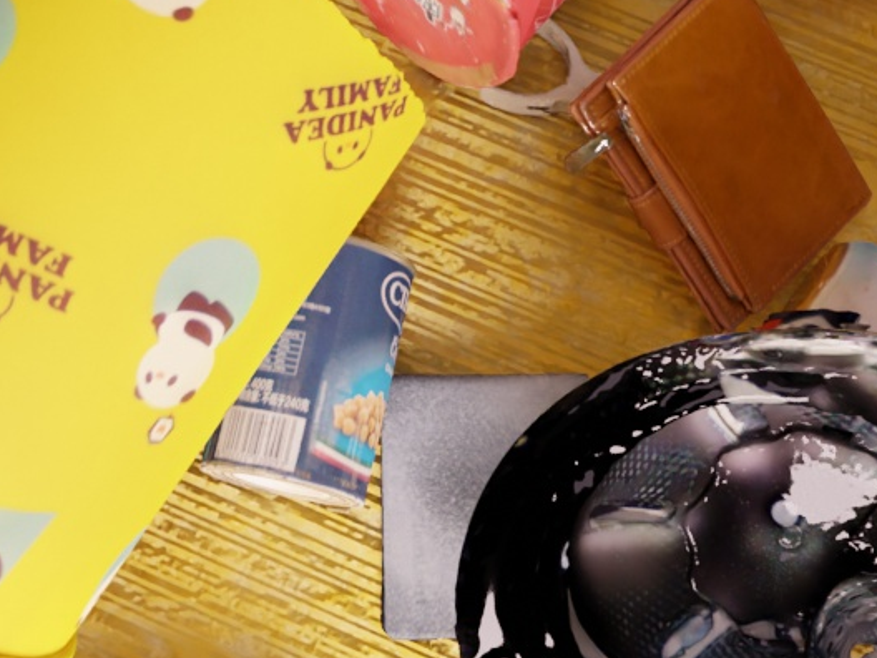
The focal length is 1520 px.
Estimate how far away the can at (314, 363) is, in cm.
67.2
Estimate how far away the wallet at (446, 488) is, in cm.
68.9
